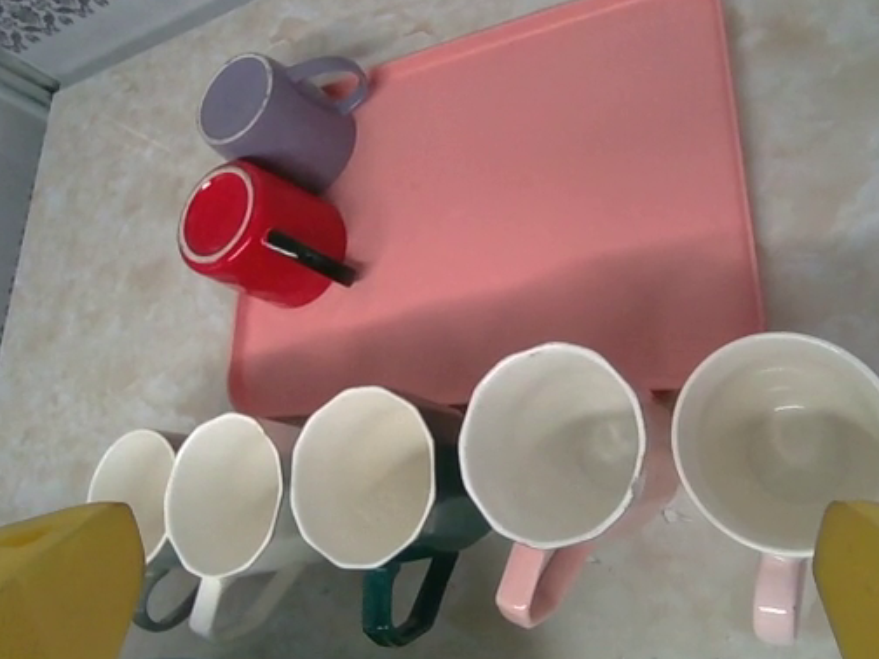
Input: If your eyes travel down the frame, which of the red mug at pixel column 262, row 236 or the purple mug at pixel column 262, row 112 is the final one they meet?
Output: The red mug.
Input: If y counts upward from the bottom of the image, does min(y of the red mug at pixel column 262, row 236, y of the purple mug at pixel column 262, row 112) equal the y of the red mug at pixel column 262, row 236?
Output: Yes.
